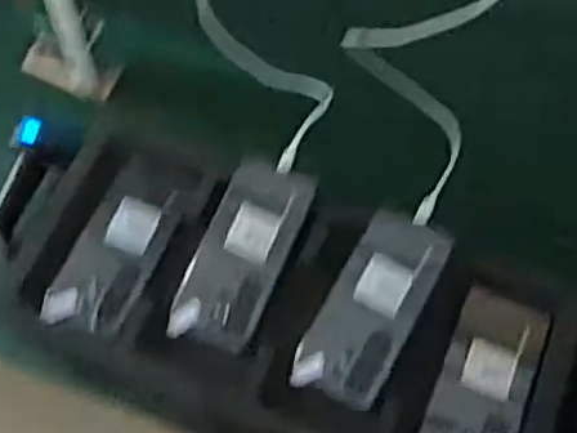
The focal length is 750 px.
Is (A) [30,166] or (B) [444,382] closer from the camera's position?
(B) [444,382]

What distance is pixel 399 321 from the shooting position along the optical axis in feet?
2.105

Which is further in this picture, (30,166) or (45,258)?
(30,166)

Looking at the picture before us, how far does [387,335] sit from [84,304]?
0.880 ft

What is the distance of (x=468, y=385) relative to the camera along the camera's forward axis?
0.633m

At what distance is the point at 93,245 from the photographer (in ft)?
2.253

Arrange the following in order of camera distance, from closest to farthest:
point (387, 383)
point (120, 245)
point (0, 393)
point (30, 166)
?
point (387, 383), point (120, 245), point (30, 166), point (0, 393)

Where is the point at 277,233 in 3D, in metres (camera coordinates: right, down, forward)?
(-0.010, 0.016, 0.680)

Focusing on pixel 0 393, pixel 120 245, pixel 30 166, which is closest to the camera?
pixel 120 245

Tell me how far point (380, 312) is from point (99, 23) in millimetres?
498

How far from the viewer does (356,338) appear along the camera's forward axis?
642 millimetres

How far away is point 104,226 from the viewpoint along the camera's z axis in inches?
27.63

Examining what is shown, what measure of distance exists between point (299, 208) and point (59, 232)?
0.221 m

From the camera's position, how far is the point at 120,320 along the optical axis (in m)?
0.677

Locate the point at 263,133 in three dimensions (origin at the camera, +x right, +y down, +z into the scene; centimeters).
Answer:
(-2.8, -9.4, 84.2)

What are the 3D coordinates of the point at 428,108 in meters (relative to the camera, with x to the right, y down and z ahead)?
(0.138, -0.107, 0.742)

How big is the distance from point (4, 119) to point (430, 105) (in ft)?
1.648

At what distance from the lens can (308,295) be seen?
26.22 inches

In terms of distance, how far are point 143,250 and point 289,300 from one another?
144 millimetres

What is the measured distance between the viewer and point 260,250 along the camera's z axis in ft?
2.212

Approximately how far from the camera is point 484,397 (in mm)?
628

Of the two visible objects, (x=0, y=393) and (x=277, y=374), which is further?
(x=0, y=393)

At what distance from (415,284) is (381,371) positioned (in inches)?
3.21
